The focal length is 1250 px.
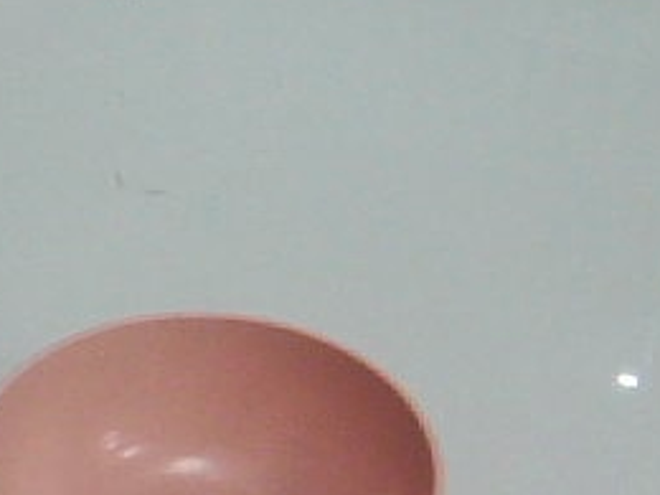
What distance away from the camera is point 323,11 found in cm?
76.4

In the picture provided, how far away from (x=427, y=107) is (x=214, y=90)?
0.113 m

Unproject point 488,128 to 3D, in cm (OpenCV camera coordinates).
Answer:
(7.9, -6.0, 64.9)

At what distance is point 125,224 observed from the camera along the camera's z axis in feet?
1.814

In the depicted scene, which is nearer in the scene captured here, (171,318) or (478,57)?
(171,318)

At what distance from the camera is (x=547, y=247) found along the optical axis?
0.559m

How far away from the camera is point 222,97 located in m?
0.661

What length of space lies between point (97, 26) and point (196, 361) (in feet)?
1.253

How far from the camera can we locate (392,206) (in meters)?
0.580

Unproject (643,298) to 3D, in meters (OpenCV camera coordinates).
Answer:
(0.127, 0.021, 0.529)

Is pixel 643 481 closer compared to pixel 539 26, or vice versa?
pixel 643 481

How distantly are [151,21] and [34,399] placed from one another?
41.3 cm

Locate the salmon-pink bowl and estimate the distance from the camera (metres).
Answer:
(204, 445), 0.404 metres

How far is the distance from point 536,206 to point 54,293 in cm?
22.5

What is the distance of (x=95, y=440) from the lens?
0.387 metres

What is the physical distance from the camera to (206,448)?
40.4 cm

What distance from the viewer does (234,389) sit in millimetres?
404

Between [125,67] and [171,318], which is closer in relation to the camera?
[171,318]
